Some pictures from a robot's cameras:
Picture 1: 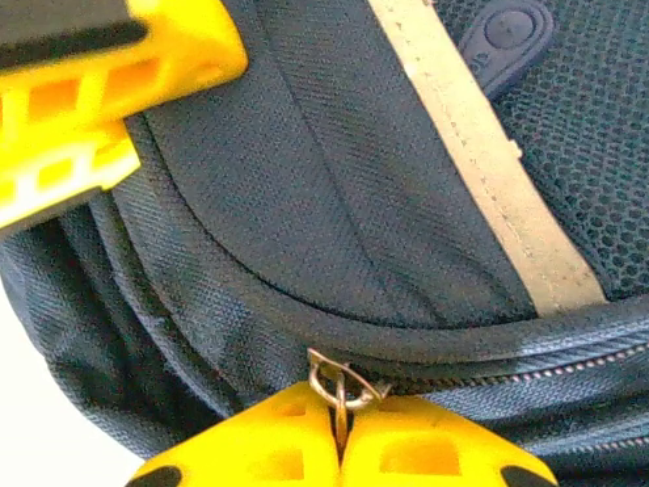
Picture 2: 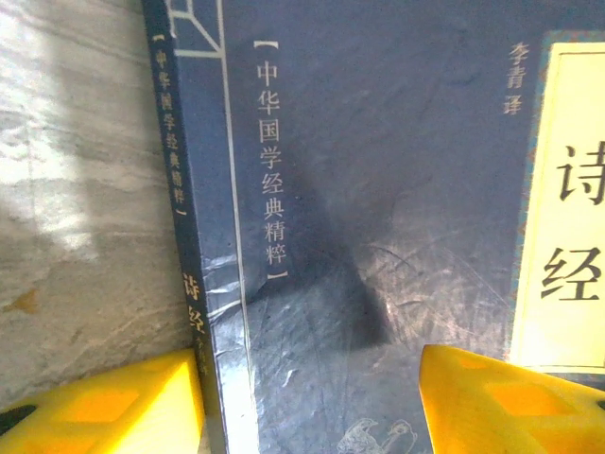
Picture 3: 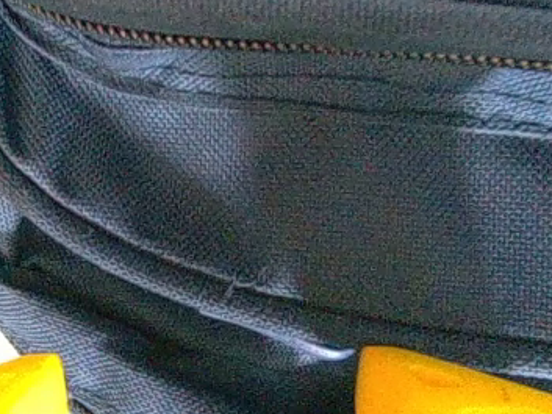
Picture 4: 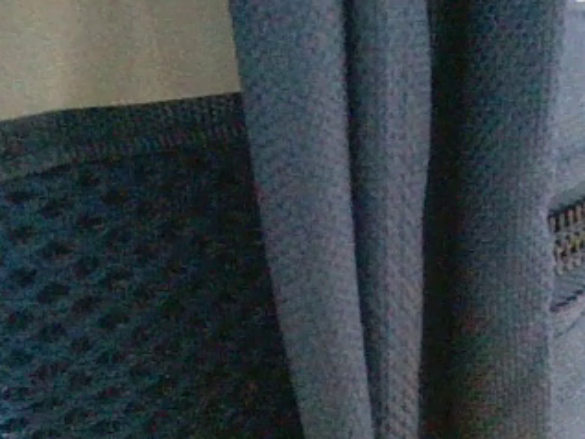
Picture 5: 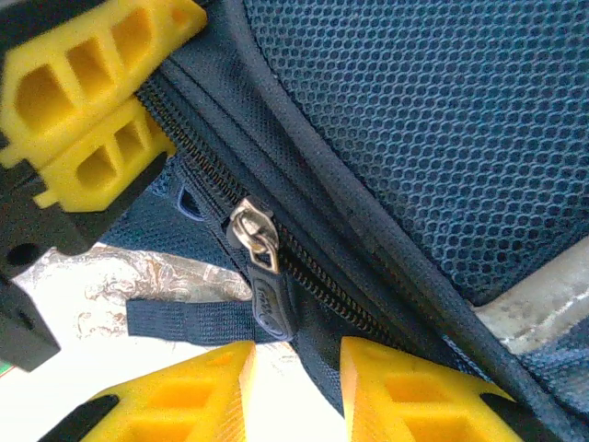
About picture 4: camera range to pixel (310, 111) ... 5.6 cm
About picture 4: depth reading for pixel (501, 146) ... 7.1 cm
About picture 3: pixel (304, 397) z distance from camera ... 10.3 cm
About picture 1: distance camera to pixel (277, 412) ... 8.1 cm
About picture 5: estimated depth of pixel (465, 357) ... 7.7 cm
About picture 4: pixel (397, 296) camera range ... 6.4 cm
